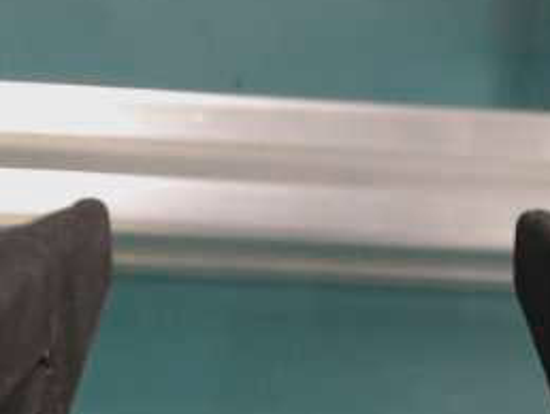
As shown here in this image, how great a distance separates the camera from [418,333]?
0.934ft

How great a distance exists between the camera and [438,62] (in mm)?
306

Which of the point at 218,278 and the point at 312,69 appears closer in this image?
the point at 218,278

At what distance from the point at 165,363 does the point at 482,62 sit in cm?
9.9

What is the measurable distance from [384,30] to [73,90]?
7.8 centimetres

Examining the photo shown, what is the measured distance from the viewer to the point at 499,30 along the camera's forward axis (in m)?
0.310

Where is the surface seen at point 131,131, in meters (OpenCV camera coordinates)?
(-0.028, -0.015, 0.266)

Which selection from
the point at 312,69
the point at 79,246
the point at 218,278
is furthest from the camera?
the point at 312,69

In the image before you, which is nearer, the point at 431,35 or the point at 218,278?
the point at 218,278

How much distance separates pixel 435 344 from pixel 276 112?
0.060m

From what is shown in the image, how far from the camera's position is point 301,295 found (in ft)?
0.937

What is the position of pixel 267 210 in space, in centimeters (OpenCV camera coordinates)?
(-0.1, 0.1, 26.1)

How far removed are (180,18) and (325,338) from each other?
80 millimetres

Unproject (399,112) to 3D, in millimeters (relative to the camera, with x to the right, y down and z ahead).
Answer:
(25, -19, 271)

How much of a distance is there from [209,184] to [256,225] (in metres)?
0.012

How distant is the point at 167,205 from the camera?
0.261 meters

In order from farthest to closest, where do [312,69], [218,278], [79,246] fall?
[312,69] → [218,278] → [79,246]

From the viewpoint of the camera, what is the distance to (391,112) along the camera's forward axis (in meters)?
0.270

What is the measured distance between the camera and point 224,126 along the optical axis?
267mm

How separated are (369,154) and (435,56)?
0.049m

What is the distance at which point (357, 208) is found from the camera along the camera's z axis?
0.262m

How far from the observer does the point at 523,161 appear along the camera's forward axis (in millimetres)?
268
